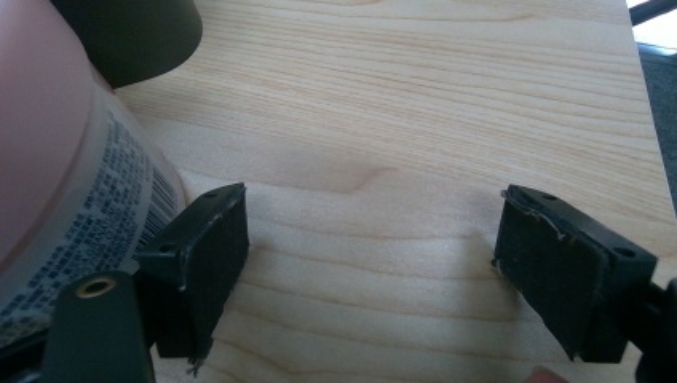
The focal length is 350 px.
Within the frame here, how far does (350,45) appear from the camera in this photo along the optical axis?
147 millimetres

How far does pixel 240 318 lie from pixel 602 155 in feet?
0.426

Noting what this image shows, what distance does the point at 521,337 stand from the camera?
3.63 inches

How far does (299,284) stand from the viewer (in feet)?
0.326

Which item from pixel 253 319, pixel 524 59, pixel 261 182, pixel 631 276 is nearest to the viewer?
pixel 631 276

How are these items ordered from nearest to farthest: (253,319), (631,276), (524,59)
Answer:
(631,276) < (253,319) < (524,59)

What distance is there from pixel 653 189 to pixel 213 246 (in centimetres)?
13.6

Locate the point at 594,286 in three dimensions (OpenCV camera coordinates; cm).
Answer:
(4.5, 1.7, 6.0)

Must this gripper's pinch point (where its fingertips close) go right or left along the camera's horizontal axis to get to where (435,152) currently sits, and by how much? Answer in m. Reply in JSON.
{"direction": "right", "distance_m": 0.025}

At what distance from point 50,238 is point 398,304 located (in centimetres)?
7.9

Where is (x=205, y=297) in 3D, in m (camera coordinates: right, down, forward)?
(-0.025, 0.020, 0.066)

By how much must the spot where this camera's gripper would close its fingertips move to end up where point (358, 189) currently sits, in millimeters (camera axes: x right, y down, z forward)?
(-2, -7, 1)

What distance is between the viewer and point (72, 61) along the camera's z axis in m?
0.064

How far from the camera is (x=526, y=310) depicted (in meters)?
0.096

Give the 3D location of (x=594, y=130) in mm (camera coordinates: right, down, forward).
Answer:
(93, -22, 124)

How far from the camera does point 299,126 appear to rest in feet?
0.413

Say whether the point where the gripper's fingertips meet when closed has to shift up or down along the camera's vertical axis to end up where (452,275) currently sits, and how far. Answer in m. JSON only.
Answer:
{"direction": "down", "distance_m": 0.018}

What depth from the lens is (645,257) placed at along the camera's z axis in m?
0.058

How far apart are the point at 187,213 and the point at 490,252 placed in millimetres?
84

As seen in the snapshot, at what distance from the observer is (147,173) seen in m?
0.083

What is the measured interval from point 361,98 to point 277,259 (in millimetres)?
69

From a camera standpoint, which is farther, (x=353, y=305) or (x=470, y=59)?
(x=470, y=59)

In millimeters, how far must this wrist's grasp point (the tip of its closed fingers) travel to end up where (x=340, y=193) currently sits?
10

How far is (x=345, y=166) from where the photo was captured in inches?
4.64

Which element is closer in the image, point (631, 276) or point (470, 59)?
point (631, 276)

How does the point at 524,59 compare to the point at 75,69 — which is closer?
the point at 75,69

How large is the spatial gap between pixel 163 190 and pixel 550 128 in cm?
12.8
